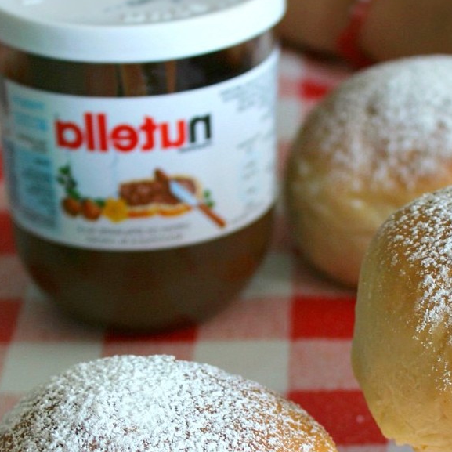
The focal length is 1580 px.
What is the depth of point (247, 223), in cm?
46.7
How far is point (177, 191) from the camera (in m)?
0.45
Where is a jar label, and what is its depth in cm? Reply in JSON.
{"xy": [142, 163], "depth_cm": 43.6}
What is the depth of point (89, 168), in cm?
43.6
